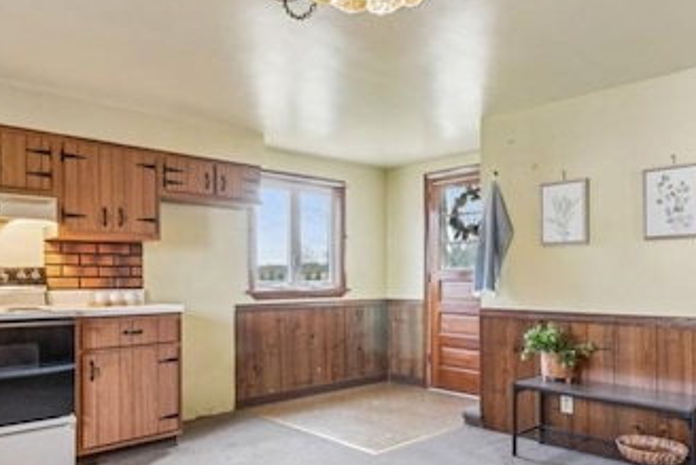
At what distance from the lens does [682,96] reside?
3552 mm

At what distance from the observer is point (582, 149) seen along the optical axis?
13.1ft

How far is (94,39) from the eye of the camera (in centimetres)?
299

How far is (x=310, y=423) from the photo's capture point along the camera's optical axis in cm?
450

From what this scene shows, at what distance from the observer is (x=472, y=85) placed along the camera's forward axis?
149 inches

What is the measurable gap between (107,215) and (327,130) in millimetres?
1895

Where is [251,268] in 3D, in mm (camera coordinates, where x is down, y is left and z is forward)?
(344, 888, 5257)

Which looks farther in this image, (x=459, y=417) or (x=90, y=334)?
(x=459, y=417)

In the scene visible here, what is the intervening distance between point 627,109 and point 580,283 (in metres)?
1.14

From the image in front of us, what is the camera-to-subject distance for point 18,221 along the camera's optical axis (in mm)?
3711

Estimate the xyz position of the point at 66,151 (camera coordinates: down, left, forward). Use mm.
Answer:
(-508, 1823, 3757)

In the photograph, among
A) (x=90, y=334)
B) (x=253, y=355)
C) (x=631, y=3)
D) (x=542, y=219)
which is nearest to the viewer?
(x=631, y=3)

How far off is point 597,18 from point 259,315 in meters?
3.57

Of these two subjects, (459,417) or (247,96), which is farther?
(459,417)

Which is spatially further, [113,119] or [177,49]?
[113,119]

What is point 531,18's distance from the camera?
2826mm

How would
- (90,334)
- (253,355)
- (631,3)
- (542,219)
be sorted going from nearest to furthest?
(631,3) < (90,334) < (542,219) < (253,355)

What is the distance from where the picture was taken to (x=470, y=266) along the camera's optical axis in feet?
18.8

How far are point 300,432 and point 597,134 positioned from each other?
292 cm

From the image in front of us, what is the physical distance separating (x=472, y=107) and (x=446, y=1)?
167 centimetres

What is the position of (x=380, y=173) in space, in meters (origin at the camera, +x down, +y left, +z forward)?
(-0.64, -0.35, 6.58)

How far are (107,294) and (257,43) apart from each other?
209 cm

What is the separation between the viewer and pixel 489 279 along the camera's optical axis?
14.2 feet
